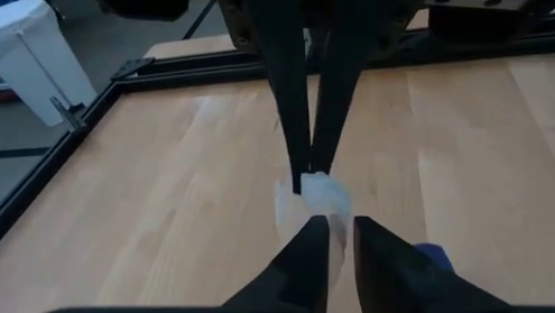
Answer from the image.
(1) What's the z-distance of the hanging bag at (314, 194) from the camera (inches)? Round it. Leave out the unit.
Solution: 5
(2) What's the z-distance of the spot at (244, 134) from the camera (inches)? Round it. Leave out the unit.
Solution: 19
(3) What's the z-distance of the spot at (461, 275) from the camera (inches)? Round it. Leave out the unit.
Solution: 11
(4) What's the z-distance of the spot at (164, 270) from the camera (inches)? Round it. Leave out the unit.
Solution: 14
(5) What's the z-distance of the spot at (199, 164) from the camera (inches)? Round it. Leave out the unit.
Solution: 18
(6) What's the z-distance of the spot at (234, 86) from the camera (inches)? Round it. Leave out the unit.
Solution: 23
